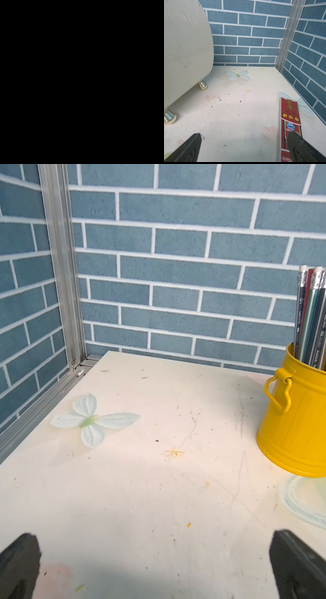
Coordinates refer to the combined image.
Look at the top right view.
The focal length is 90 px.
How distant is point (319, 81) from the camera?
0.359m

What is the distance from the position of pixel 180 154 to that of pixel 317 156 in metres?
0.096

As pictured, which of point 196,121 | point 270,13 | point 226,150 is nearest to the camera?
point 226,150

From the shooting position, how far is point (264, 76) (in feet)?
1.383

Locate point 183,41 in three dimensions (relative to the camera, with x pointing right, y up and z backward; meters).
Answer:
(-0.110, 0.066, -0.160)

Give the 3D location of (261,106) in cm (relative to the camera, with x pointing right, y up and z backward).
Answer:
(4.8, -7.2, -27.6)

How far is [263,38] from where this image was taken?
45.8 cm

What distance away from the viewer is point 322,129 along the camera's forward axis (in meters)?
0.242

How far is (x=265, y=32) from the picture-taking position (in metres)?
0.446

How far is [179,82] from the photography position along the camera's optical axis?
0.562 feet

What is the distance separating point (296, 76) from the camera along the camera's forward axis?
0.456 meters

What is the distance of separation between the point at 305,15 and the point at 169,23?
49.2 centimetres

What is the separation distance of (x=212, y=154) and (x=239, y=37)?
0.420 metres

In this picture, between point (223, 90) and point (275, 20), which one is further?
point (275, 20)

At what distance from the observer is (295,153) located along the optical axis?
0.261ft

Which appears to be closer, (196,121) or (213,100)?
(196,121)

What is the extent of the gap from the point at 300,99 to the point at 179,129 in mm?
369
